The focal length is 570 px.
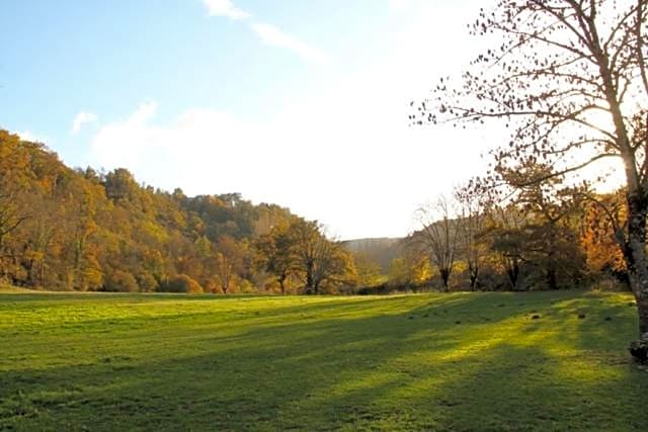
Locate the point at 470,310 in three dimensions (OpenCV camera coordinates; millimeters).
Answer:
(7923, 5099, 30609)

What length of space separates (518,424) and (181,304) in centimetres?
2962

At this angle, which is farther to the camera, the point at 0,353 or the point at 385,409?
the point at 0,353

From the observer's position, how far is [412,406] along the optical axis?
914 centimetres

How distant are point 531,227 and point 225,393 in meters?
48.4

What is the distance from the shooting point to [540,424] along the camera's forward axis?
26.5 feet

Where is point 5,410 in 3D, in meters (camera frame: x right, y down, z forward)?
(-5.26, 3.21, 9.34)

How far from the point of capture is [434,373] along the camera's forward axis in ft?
38.5

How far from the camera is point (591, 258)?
43656 mm

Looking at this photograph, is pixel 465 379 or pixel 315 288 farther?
pixel 315 288

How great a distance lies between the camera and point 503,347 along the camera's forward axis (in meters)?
15.7

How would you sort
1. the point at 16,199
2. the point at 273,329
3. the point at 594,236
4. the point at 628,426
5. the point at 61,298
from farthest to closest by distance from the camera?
1. the point at 16,199
2. the point at 61,298
3. the point at 273,329
4. the point at 594,236
5. the point at 628,426

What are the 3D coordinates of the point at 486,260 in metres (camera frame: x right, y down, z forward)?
(18.81, 5.16, 65.44)

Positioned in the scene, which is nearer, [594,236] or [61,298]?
[594,236]

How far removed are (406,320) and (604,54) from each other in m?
15.9

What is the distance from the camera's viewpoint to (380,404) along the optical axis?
9.28 metres

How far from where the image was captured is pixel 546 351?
48.6 feet

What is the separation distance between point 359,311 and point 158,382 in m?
21.6

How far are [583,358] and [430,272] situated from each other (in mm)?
65648

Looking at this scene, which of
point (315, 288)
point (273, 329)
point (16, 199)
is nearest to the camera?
point (273, 329)

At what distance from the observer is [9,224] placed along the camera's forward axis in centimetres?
6091

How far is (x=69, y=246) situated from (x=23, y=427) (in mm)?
71090

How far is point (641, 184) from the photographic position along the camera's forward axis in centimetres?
1230
